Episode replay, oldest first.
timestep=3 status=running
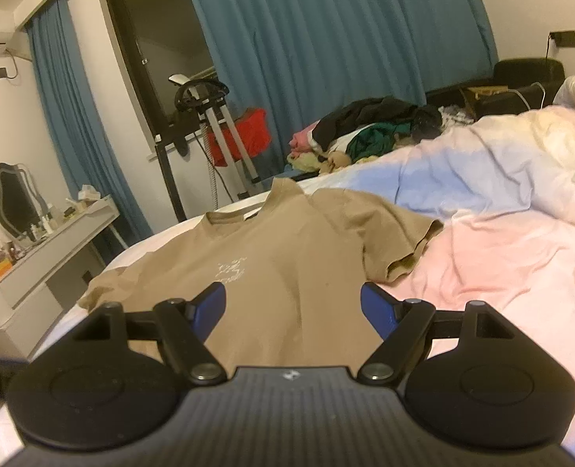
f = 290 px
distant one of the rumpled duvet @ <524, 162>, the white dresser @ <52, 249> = white dresser
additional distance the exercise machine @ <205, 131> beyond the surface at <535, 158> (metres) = 0.851
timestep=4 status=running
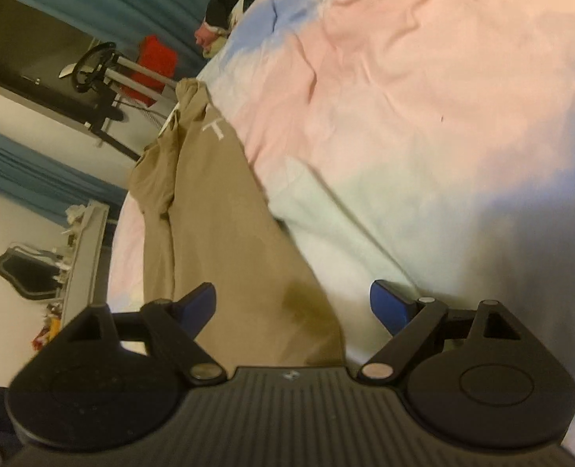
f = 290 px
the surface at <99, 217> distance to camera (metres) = 1.652
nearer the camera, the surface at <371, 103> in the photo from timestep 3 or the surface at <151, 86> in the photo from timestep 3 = surface at <371, 103> in the photo from timestep 3
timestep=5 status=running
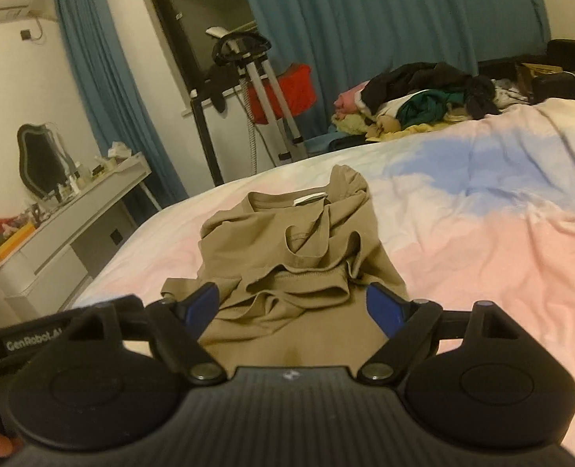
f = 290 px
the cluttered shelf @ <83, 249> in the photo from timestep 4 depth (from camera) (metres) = 1.413
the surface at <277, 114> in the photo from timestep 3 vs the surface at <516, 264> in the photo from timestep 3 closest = surface at <516, 264> in the photo from timestep 3
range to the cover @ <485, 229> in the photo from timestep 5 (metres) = 0.279
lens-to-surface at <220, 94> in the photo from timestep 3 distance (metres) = 1.195
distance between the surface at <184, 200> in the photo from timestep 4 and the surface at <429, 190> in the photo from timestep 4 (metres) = 0.295
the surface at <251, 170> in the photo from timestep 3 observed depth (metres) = 1.357
